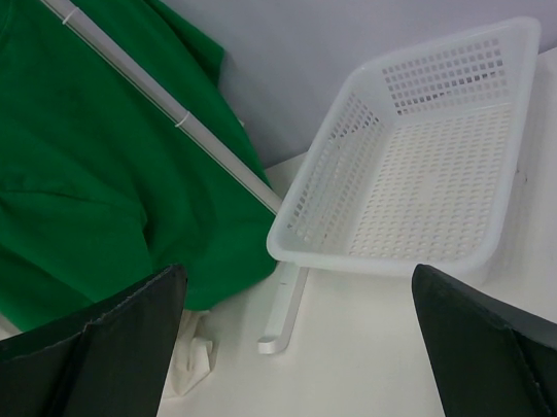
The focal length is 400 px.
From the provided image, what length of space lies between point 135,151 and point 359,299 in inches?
12.42

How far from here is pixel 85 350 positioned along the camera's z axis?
0.083 metres

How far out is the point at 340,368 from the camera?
0.440 m

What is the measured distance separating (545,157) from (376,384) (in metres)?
0.319

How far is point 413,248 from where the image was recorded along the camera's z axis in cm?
47.1

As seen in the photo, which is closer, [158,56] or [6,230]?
[6,230]

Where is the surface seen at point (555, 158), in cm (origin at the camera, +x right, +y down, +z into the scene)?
(31.3, -5.7, 43.5)

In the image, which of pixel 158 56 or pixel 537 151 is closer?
pixel 537 151

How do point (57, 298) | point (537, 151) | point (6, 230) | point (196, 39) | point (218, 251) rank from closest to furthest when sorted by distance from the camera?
point (6, 230) < point (57, 298) < point (537, 151) < point (218, 251) < point (196, 39)

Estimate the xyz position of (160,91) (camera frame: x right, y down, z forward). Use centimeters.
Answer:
(-12.7, -12.6, 44.6)

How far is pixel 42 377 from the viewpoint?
7.0 centimetres

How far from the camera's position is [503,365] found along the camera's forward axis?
80mm

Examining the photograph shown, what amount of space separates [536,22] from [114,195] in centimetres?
50.1

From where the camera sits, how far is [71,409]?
78mm

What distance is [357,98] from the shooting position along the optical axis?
23.82 inches

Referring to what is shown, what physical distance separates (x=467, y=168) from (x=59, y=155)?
1.517ft

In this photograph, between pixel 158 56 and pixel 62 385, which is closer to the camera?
pixel 62 385

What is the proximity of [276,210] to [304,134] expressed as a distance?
229 mm

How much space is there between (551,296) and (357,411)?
217 mm

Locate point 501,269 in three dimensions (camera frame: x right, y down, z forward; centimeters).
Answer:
(22.9, 6.2, 39.6)

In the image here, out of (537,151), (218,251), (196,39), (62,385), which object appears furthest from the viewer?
(196,39)

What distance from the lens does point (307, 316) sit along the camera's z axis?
1.688ft

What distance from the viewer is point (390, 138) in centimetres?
62.2
